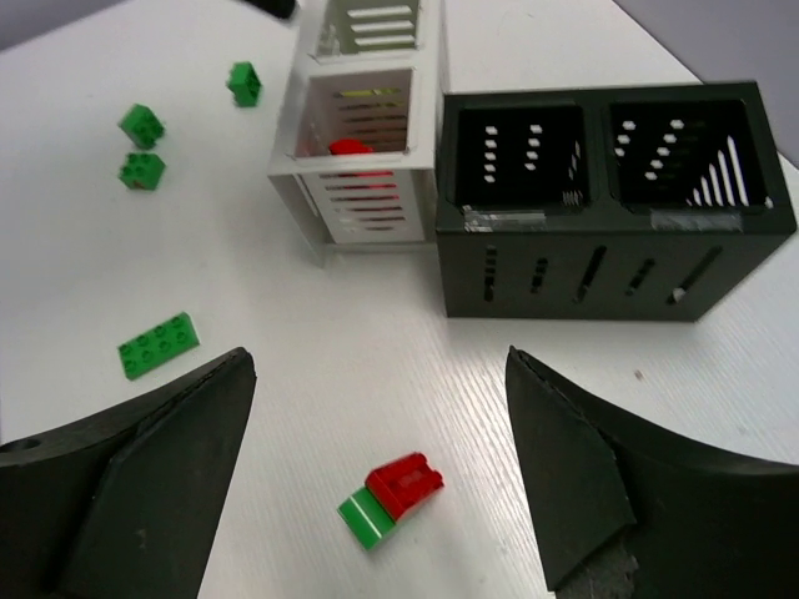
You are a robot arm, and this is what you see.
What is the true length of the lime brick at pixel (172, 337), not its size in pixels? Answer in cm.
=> 6.5 centimeters
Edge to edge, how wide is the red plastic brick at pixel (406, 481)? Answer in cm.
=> 3.0 centimeters
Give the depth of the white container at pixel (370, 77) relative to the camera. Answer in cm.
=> 34.0 centimeters
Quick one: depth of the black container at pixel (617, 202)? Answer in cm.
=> 26.8 centimeters
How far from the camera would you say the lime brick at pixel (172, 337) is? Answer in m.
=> 0.411 meters
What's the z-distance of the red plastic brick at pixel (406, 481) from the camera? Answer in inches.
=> 12.3 inches
